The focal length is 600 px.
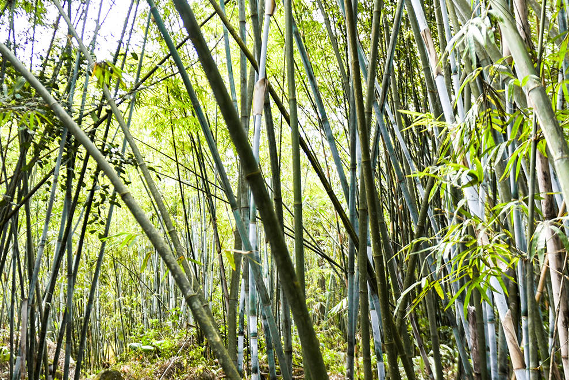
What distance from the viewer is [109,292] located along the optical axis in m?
10.1

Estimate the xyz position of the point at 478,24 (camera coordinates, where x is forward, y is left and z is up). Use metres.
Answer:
(1.18, -0.36, 0.31)

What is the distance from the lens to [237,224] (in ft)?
5.00

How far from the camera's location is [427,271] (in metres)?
2.94

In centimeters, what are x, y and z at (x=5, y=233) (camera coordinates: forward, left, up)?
(368, 178, -28)

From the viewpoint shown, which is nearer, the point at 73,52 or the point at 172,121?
the point at 73,52

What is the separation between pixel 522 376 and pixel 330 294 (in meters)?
7.06

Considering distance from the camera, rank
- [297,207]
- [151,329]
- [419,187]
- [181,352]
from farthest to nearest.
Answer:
[151,329] > [181,352] > [419,187] > [297,207]

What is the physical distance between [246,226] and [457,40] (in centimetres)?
67

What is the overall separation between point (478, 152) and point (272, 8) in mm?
627

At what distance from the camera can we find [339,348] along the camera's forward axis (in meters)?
6.72

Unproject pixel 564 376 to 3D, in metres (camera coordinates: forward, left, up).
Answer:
(2.43, -1.03, -0.69)

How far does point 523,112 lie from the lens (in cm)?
119

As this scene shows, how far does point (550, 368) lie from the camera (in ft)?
5.61

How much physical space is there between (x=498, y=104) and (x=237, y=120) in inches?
35.1

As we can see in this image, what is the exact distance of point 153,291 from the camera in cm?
913

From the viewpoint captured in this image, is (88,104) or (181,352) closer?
(88,104)

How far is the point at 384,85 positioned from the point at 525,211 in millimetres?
618

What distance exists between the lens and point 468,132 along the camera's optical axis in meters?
1.41

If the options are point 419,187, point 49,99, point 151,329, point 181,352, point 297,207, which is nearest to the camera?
point 49,99

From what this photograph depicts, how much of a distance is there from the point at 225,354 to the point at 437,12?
4.97 ft

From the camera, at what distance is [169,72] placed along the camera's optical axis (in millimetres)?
3957
